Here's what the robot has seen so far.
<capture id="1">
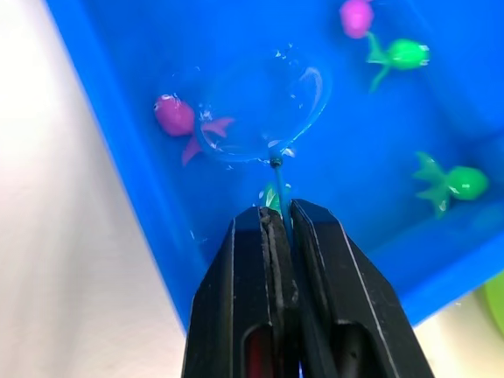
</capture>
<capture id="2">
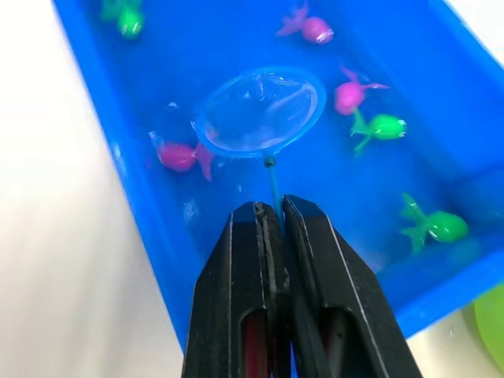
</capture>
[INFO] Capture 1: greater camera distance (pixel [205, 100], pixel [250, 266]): pixel [205, 100]
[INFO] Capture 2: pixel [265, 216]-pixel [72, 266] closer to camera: pixel [265, 216]
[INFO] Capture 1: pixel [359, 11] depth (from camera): 18.0cm
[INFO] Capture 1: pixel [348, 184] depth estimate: 17.4cm
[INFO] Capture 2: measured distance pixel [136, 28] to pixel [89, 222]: 13.4cm
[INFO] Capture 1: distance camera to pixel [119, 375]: 15.5cm
